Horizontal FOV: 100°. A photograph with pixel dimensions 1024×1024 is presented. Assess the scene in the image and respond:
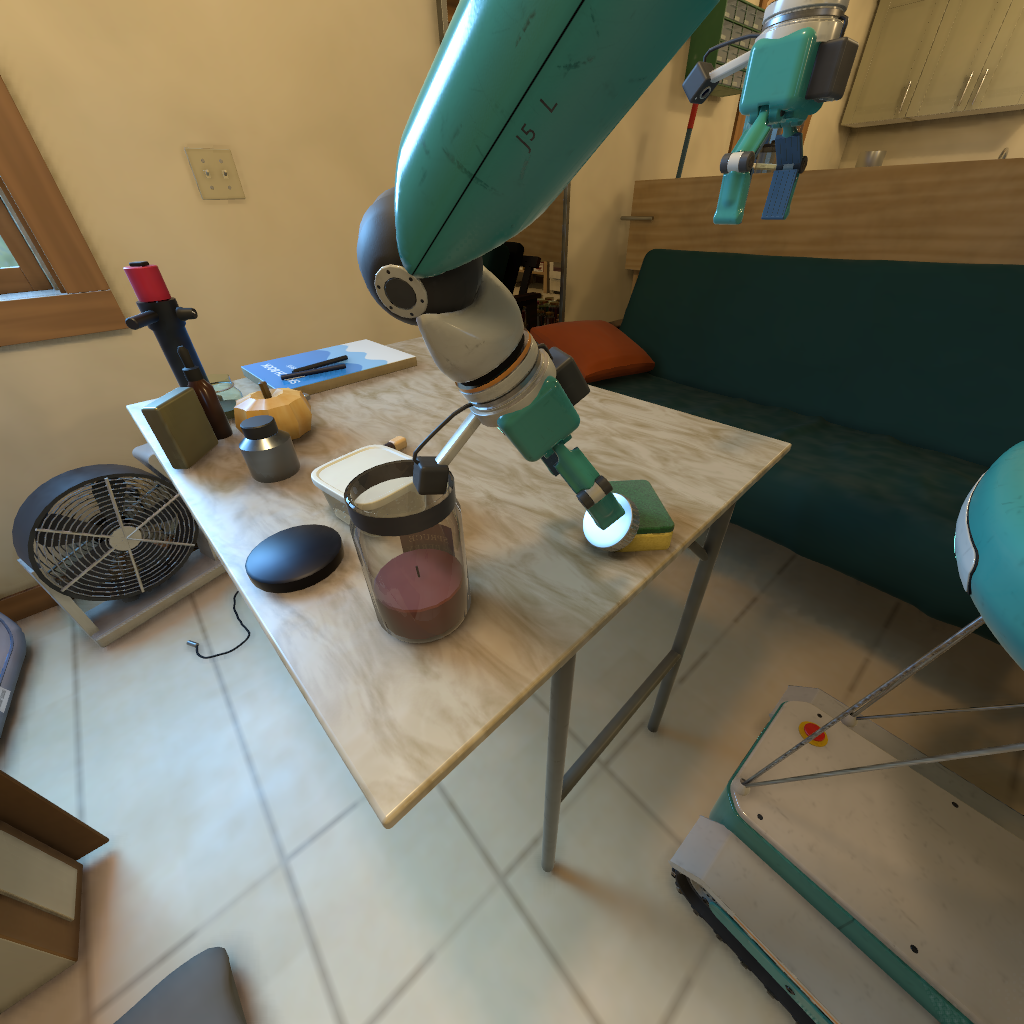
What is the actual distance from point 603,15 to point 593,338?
1.589m

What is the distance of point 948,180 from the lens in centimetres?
145.2

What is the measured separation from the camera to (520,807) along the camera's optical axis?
2.995 ft

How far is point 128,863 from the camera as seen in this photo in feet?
2.789

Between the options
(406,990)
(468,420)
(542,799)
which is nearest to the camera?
(468,420)

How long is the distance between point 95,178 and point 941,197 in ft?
8.480

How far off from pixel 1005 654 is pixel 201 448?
1.973m

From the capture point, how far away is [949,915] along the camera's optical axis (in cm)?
60.2

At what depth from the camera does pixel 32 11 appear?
94.0 cm

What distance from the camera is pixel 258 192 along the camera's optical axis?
4.308 feet

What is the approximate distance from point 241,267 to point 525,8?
5.319 feet

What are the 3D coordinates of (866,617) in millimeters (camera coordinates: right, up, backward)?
(1075, -320, -1299)

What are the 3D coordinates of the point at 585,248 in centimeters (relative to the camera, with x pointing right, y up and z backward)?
(38.8, 139.0, -226.1)

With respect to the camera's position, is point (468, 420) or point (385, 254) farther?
point (468, 420)

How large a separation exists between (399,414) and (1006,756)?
1.526 metres

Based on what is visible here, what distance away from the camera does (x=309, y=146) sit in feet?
4.415

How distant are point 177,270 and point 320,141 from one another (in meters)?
0.605

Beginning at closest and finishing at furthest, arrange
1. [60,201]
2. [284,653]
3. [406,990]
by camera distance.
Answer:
[284,653]
[406,990]
[60,201]

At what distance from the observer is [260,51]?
3.902 ft

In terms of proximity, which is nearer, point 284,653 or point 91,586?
point 284,653

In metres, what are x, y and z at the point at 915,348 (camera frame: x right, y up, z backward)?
(1.159, 0.470, -1.231)

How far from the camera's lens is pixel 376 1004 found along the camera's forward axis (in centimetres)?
69.2

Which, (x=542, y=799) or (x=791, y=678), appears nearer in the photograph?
(x=542, y=799)
